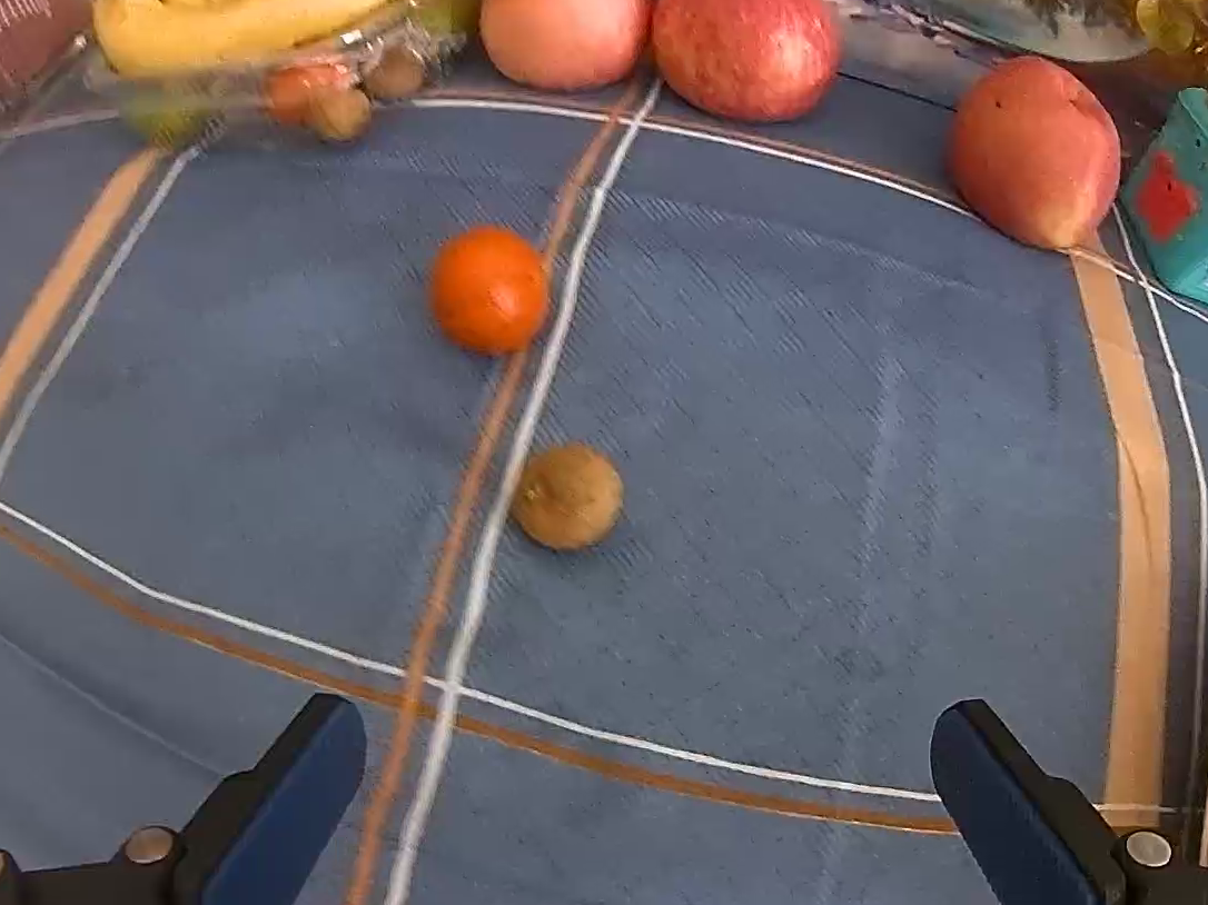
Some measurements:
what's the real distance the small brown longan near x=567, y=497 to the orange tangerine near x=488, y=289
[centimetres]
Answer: 6 cm.
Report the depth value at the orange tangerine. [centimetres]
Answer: 18 cm.
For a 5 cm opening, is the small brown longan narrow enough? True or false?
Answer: True.
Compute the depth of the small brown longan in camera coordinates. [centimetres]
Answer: 16 cm.
